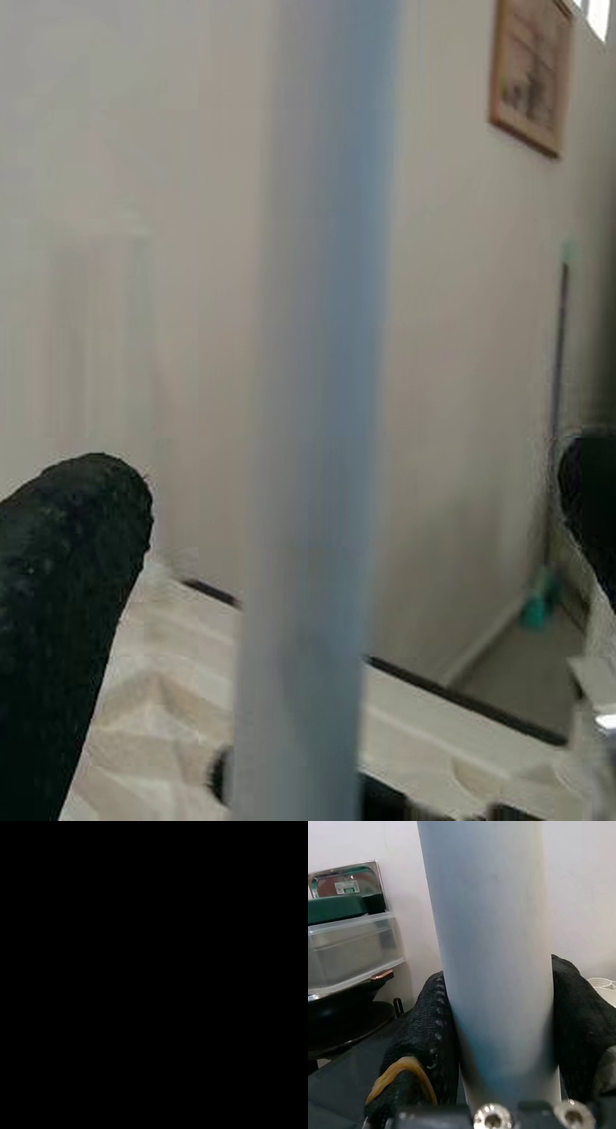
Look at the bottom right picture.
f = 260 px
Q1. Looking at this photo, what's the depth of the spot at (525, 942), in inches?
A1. 2.4 in

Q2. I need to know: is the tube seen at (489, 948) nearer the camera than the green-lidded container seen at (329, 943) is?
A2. yes

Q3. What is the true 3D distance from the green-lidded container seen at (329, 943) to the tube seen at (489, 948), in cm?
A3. 58.6 cm

